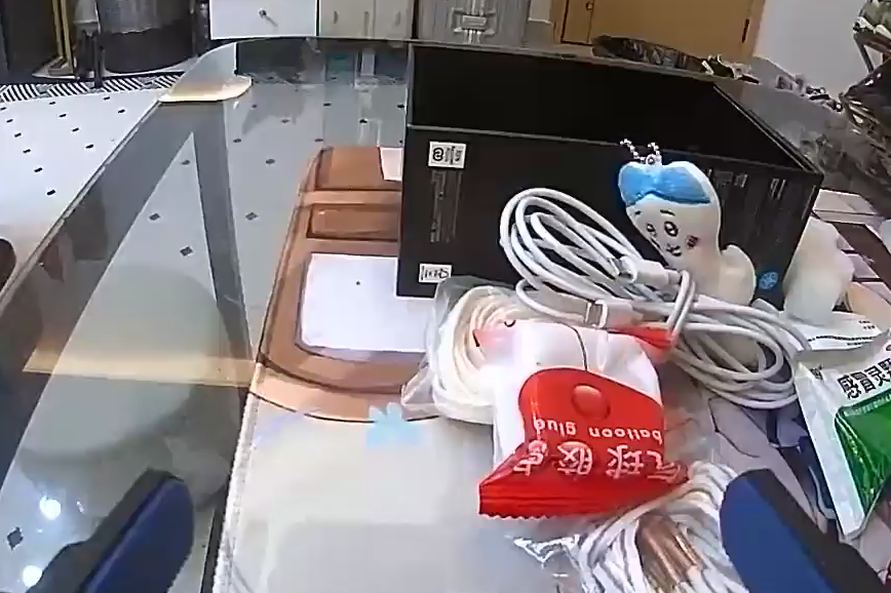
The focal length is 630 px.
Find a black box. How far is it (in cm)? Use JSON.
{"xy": [465, 148], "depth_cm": 21.9}
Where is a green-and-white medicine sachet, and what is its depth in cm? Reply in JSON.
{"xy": [864, 407], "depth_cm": 19.1}
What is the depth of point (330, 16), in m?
1.772
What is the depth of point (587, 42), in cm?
238.7
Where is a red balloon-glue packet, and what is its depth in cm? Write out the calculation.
Location: (574, 394)
Opposite edges: (494, 419), (663, 419)
Apparent size = 663 − 494 = 169 px
Real size ≈ 4.8 cm
Depth = focal length × real size ÷ apparent size = 630 × 4.8 ÷ 169 = 17.9 cm
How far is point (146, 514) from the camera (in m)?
0.087
